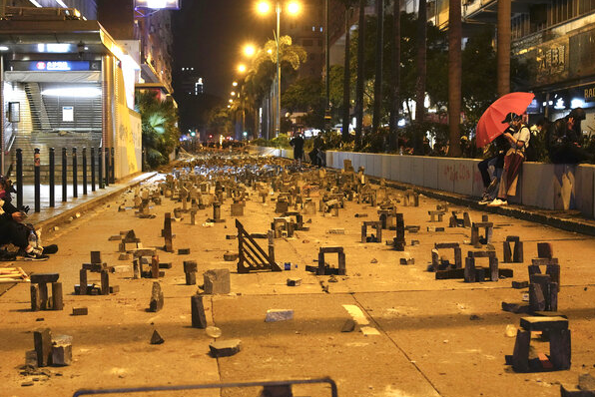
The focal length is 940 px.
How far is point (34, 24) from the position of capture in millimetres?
25087

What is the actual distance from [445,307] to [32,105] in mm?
22702

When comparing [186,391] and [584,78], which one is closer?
[186,391]

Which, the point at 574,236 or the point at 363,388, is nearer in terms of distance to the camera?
the point at 363,388

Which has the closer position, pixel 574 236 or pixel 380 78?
pixel 574 236

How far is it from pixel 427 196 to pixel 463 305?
16.9 metres

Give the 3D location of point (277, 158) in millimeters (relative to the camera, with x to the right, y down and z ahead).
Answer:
(-1476, -2883, 66850)

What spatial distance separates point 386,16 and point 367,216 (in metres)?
58.6

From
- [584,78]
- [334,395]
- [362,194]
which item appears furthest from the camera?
[584,78]

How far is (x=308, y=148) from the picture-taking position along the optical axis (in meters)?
60.1

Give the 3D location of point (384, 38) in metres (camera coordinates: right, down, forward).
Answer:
(6.71, -12.38, 73.10)

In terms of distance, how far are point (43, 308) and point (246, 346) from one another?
7.82 feet

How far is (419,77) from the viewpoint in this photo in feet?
129

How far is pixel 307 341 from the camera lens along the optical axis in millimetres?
6653

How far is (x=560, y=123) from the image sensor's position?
1641cm

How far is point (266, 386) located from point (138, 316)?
372 cm

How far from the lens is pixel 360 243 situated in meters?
13.1

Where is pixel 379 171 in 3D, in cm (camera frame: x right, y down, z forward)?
(309, -104, 3573)

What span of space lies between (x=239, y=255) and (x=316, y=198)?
41.7ft

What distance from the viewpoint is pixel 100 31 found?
25969 mm

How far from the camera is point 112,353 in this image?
20.5 feet

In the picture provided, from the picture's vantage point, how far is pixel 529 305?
779 centimetres

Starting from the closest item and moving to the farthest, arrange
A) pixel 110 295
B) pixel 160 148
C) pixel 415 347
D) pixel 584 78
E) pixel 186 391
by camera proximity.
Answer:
1. pixel 186 391
2. pixel 415 347
3. pixel 110 295
4. pixel 160 148
5. pixel 584 78
